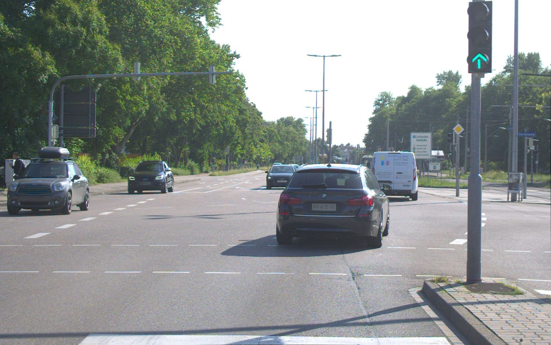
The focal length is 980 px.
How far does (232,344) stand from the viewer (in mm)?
8115

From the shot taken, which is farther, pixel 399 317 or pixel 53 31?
pixel 53 31

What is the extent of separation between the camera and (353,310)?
9.98 m

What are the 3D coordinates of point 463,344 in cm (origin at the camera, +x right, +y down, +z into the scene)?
(159, 145, 823)

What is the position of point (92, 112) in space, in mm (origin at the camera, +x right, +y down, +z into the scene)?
(-9685, -3007, 52649)

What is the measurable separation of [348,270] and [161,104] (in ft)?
200

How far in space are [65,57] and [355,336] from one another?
142 feet

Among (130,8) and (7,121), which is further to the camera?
(130,8)

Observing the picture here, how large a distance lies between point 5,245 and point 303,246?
5.16 m

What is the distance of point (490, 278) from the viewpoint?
13.1 metres

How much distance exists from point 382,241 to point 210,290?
6098 mm

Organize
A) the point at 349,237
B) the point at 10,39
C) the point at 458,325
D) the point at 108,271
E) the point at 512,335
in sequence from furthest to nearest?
the point at 10,39 → the point at 349,237 → the point at 108,271 → the point at 458,325 → the point at 512,335

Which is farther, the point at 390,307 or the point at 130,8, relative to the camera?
the point at 130,8

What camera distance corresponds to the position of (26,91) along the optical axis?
44.5m

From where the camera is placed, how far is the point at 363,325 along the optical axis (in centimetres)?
915

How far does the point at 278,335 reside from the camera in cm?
854

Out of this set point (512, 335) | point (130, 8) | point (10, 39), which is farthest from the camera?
point (130, 8)

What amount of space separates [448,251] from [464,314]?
25.6 feet

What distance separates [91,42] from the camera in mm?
50686

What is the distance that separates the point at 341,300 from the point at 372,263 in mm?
4023

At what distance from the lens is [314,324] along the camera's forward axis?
9100 mm

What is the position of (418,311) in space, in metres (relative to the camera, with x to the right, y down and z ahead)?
(1.47, 1.43, 9.99)

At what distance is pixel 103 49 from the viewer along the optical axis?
4709cm
